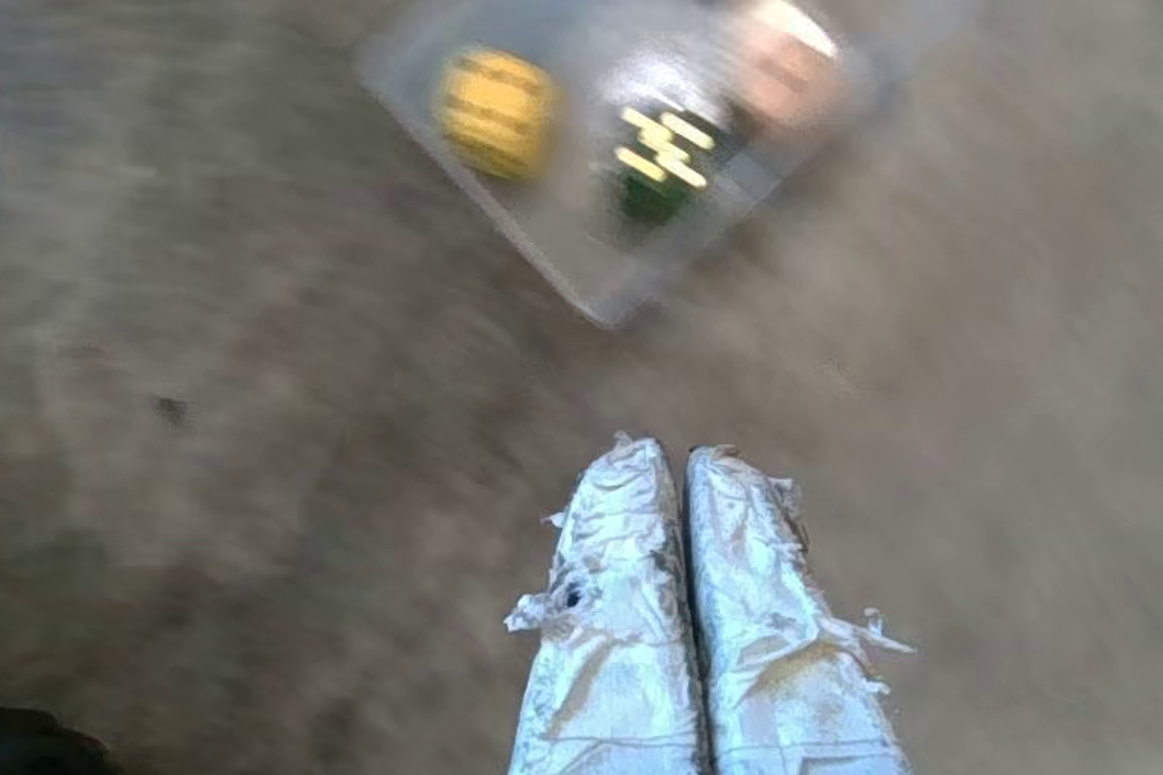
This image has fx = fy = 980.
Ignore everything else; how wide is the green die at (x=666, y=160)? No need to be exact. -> 0.05 m
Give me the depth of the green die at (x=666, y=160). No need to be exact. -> 0.54 m
